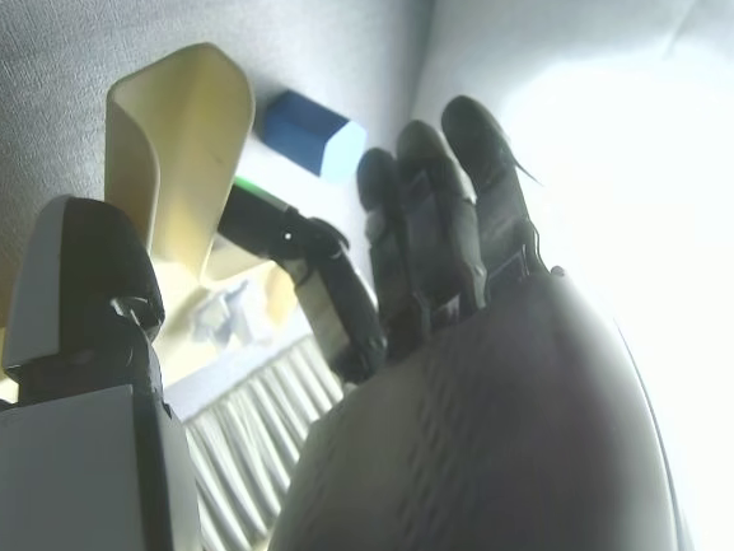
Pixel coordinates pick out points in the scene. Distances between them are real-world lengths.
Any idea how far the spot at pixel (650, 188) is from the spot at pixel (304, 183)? I'd say 0.198 m.
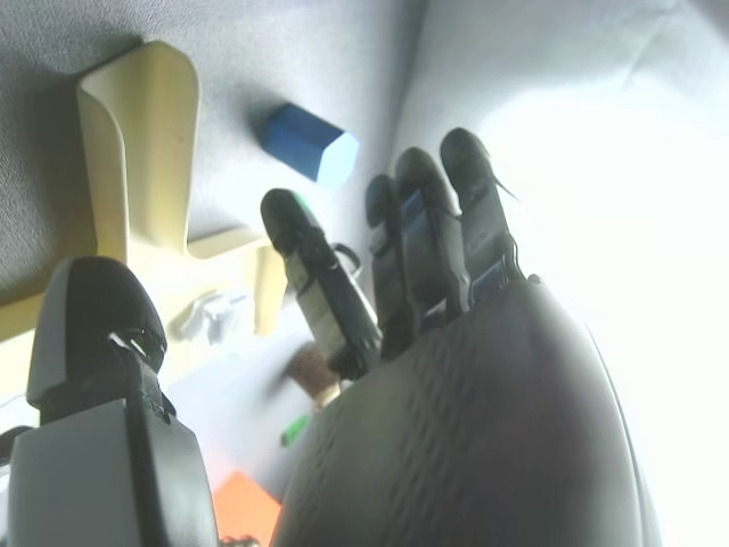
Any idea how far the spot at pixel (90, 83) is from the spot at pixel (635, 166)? I'd say 0.257 m.
